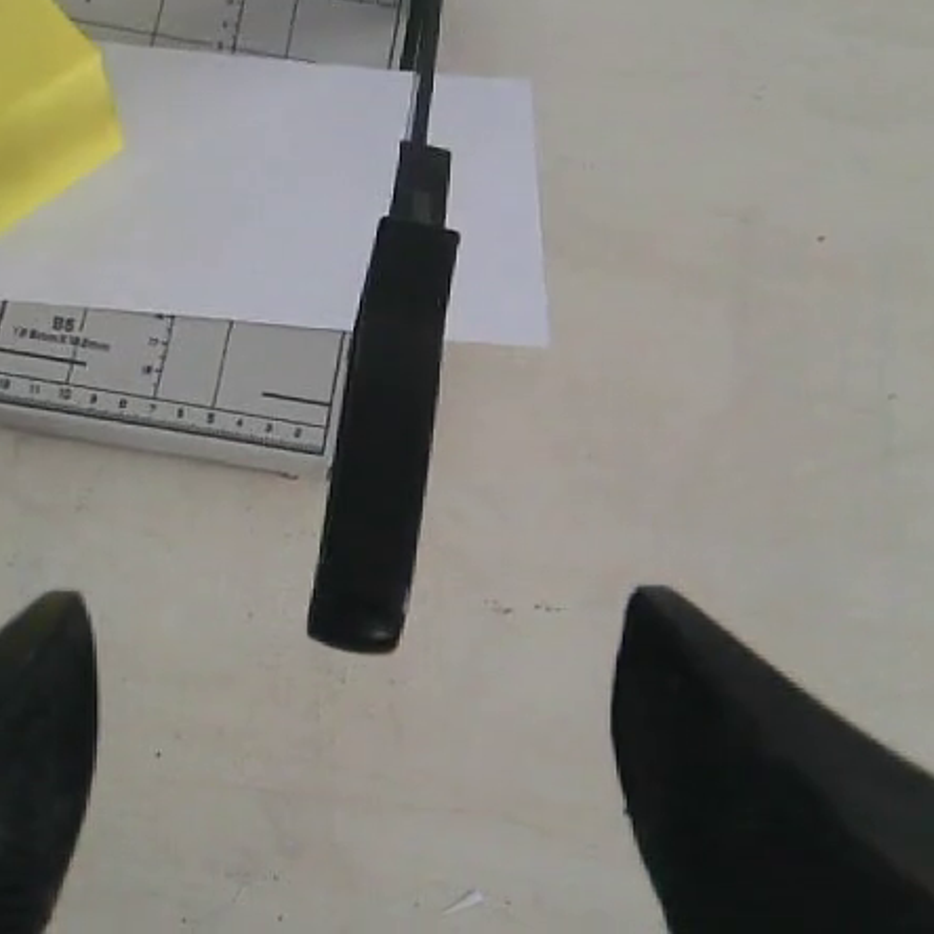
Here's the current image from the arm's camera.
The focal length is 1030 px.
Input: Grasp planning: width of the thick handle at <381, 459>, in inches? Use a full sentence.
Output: The true width of the thick handle at <381, 459> is 0.7 in.
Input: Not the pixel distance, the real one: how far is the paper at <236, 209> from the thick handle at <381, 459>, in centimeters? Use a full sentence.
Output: A string stretched from the paper at <236, 209> to the thick handle at <381, 459> would measure 19.9 cm.
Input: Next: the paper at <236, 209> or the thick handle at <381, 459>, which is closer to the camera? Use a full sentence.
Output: Between the paper at <236, 209> and the thick handle at <381, 459>, the one more in the foreground is the thick handle.
